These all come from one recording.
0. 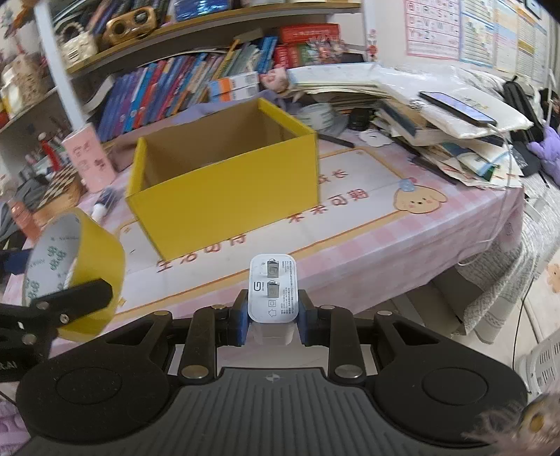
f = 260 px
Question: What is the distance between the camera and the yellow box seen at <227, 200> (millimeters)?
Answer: 320

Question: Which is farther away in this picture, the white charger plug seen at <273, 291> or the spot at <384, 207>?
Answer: spot at <384, 207>

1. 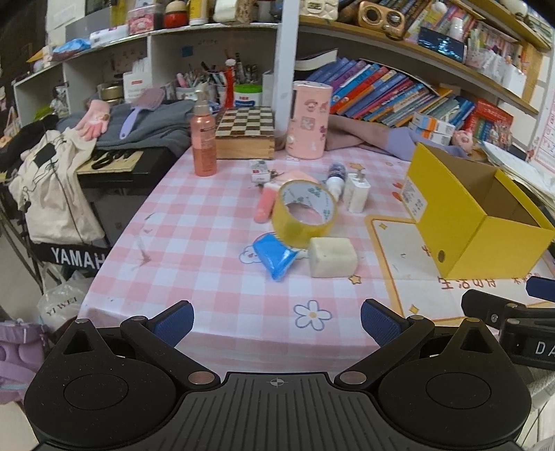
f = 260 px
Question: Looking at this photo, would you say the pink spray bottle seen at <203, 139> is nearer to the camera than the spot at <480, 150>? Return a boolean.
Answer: true

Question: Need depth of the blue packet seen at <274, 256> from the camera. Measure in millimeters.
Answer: 298

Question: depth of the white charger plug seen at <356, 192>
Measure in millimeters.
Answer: 385

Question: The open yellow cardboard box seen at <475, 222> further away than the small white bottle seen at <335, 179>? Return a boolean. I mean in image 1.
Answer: false

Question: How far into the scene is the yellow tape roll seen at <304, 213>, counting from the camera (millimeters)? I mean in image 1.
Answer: 398

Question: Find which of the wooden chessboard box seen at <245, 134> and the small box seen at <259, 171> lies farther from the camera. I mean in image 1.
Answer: wooden chessboard box

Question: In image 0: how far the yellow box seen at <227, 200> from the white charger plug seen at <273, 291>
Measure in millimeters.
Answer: 211

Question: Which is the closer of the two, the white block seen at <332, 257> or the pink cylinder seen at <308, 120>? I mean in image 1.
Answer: white block

